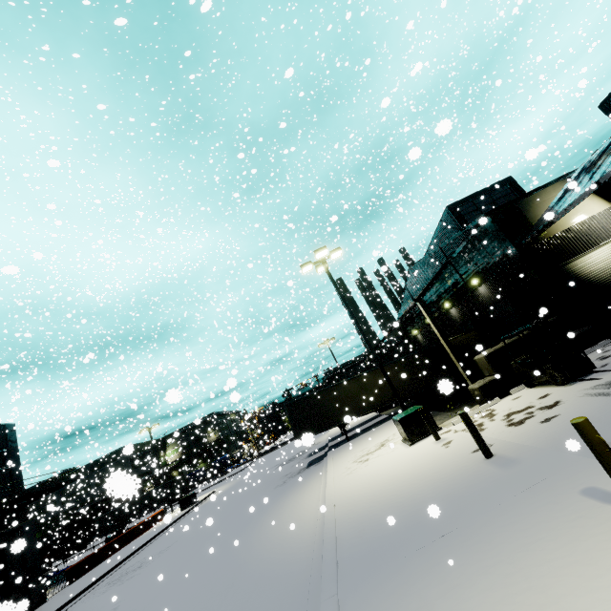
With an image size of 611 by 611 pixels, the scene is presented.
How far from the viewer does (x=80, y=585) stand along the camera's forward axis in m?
18.7

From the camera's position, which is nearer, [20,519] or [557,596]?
[557,596]

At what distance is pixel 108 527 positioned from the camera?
51.2 metres

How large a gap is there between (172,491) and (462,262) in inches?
2241

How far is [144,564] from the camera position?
16.8 meters

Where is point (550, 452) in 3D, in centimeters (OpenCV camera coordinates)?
(506, 303, 631)

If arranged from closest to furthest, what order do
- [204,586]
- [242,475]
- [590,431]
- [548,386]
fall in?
[590,431]
[204,586]
[548,386]
[242,475]

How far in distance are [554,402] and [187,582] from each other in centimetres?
1346

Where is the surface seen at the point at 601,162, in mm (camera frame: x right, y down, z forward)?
(12250, -5898, 12625)

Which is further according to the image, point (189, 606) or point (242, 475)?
point (242, 475)

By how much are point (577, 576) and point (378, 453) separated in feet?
35.3

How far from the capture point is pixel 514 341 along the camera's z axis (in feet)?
44.6

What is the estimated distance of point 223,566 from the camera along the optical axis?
10242mm

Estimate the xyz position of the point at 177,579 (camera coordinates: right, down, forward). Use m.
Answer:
(-4.78, 10.21, 11.37)

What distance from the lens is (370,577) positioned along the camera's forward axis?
5.23 metres

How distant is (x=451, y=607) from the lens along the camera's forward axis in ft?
12.5

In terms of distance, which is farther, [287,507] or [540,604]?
[287,507]

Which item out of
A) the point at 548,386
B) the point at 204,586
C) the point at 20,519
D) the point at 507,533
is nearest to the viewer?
the point at 507,533

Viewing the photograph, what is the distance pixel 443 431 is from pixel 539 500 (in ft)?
24.0

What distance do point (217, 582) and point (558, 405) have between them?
11.5 m

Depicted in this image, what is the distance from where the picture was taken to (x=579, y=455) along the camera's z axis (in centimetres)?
596

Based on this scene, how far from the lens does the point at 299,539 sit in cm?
925

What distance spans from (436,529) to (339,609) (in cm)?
216
